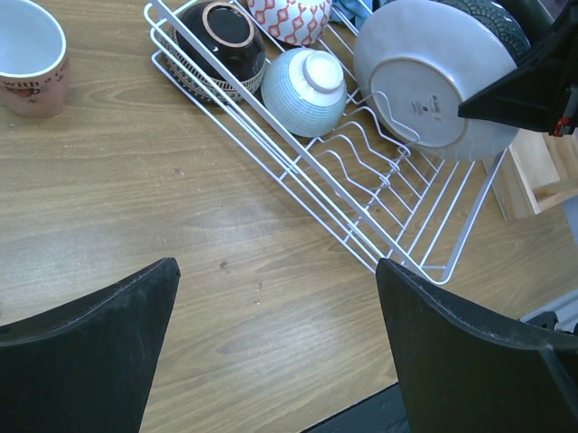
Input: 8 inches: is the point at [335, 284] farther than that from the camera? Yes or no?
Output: Yes.
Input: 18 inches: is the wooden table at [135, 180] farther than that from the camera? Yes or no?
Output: No.
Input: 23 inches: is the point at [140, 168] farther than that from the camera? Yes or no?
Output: No.
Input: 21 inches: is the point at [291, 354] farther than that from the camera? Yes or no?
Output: No.
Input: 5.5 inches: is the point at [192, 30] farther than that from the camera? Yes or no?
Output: Yes.
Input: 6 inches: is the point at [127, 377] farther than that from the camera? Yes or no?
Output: No.
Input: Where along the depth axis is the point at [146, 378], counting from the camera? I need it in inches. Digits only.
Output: 4.7
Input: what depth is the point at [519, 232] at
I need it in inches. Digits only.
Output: 24.8
